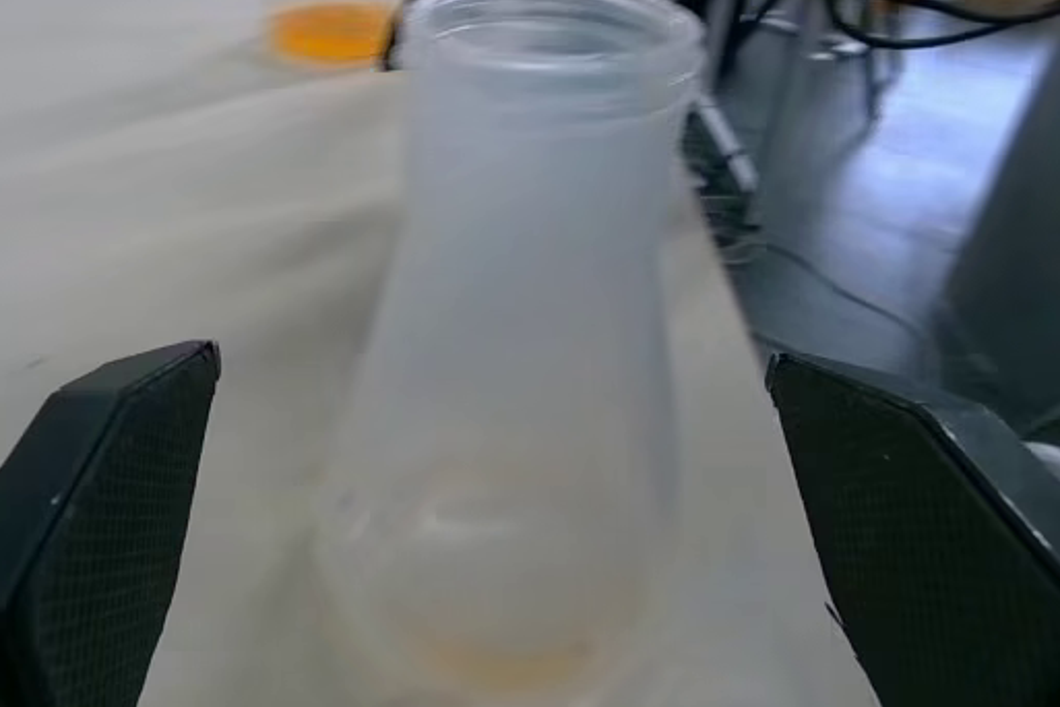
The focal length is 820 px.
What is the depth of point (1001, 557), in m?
0.062
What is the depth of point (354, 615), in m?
0.184
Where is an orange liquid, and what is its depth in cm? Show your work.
Location: (323, 32)
Edge pixels: (330, 5), (330, 60)
Span in pixels = 60 - 5 = 55 px
Physical span ≈ 3.2 cm
Distance from the camera = focal length · physical span / span in pixels = 820 · 3.2 / 55 = 47.7 cm
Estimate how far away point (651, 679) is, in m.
0.174
